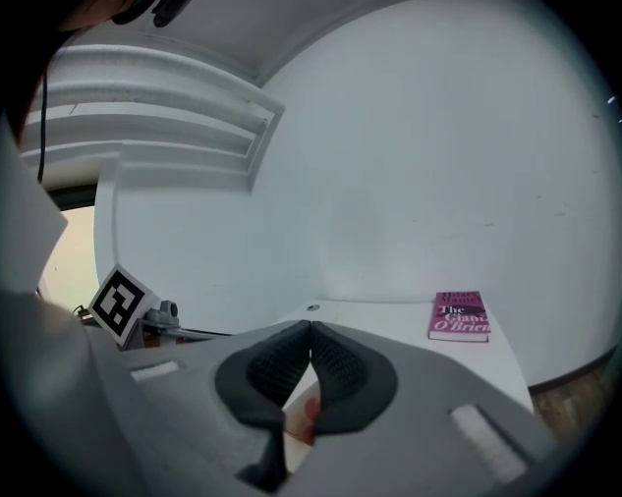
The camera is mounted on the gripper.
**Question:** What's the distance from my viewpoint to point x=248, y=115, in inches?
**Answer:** 31.1

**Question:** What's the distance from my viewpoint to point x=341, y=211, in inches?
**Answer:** 27.0

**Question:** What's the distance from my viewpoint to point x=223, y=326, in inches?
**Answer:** 33.1

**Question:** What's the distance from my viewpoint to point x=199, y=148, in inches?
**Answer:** 32.9

